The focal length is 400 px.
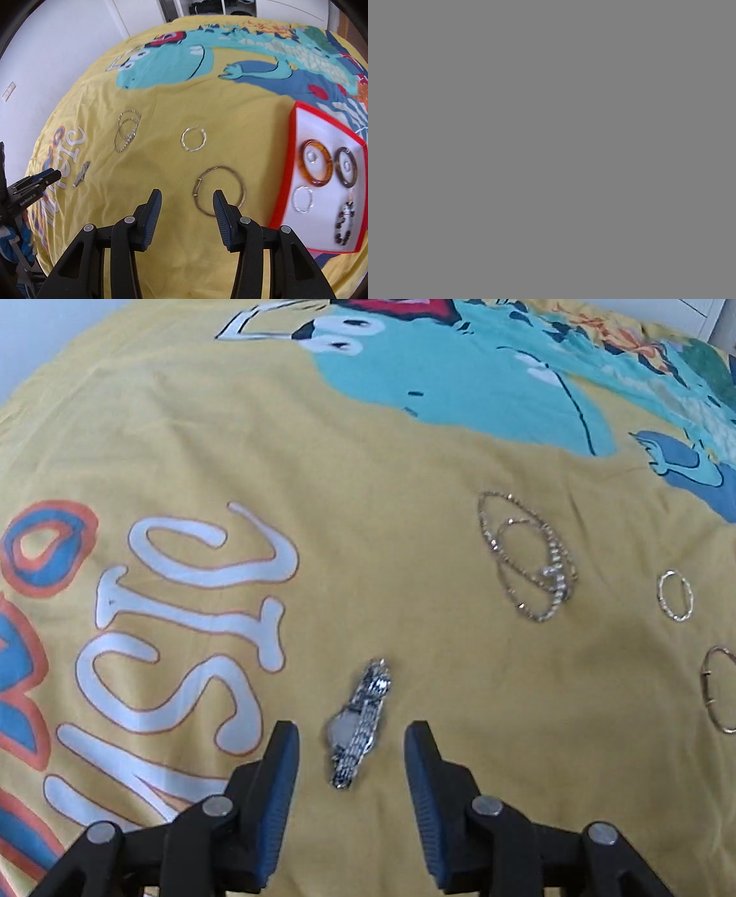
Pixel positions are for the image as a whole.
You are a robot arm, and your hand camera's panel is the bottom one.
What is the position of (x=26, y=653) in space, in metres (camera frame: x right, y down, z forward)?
(-0.198, 0.027, 0.165)

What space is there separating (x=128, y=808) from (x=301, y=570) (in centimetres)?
15.3

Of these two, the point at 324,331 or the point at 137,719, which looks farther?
the point at 324,331

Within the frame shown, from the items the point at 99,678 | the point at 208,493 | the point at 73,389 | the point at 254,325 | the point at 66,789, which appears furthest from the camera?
the point at 254,325

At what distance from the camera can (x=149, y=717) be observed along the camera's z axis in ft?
0.512

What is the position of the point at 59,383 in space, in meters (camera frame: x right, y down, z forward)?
(-0.414, -0.307, 0.356)

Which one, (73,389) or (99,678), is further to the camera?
(73,389)

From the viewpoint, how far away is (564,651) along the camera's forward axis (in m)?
0.204

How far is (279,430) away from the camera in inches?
10.82

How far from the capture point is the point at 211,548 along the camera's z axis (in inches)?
8.36

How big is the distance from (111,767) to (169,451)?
0.218 m

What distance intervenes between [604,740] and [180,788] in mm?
214

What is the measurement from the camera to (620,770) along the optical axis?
6.65 inches

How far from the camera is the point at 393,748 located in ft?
0.568

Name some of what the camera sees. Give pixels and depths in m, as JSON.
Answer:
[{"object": "bed", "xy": [164, 451], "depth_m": 0.252}, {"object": "watch", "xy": [360, 723], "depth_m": 0.179}]

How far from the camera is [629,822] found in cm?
15.2

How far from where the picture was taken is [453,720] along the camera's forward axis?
0.599 feet

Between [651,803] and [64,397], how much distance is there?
0.657m
